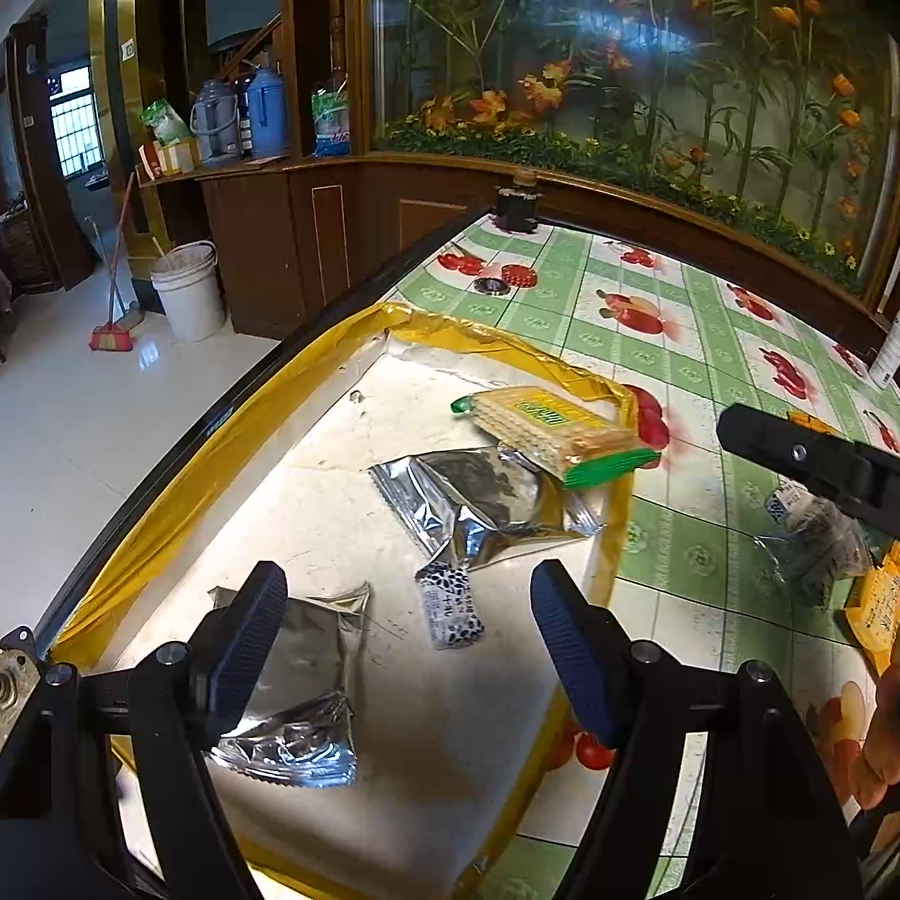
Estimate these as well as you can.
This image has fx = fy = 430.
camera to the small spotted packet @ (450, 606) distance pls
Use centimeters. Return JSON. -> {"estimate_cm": 17}
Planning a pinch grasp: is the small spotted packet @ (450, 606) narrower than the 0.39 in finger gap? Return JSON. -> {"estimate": false}
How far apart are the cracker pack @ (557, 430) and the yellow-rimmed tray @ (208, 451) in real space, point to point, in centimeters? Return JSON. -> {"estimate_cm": 17}
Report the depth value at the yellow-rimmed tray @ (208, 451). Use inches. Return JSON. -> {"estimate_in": 8}
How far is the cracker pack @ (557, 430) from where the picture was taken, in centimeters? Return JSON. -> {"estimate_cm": 19}
